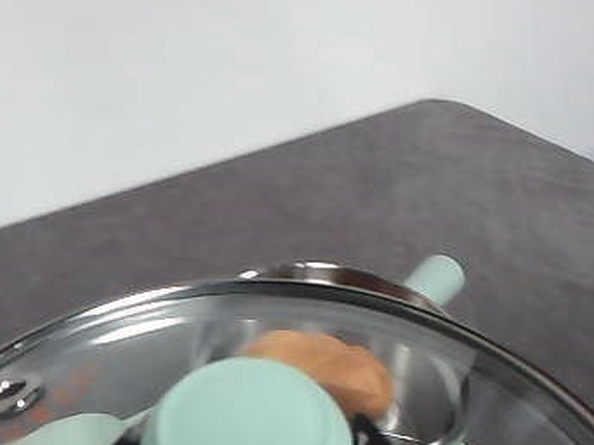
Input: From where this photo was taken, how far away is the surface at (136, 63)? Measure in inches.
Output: 30.0 in
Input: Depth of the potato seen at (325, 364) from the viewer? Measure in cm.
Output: 18.7 cm
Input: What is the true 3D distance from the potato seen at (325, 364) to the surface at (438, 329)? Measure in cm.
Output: 2.8 cm
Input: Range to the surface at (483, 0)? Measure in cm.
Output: 111.3 cm
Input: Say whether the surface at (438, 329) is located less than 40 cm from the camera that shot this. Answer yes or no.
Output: yes
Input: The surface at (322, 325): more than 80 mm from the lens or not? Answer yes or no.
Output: yes
